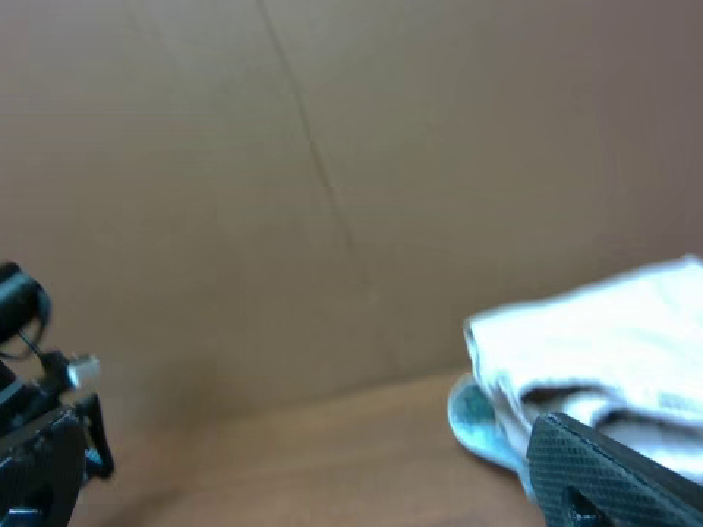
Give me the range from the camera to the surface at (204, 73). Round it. 57 cm
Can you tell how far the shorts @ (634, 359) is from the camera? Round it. 42 cm
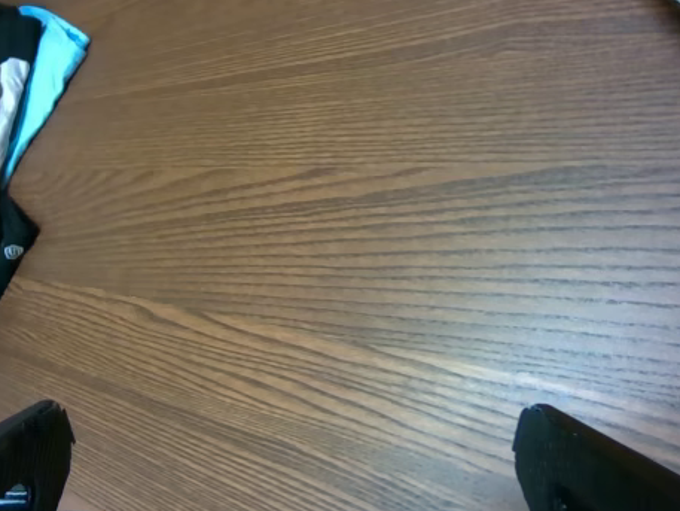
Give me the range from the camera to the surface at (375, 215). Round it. 33 cm
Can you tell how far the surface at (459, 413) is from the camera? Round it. 27 cm
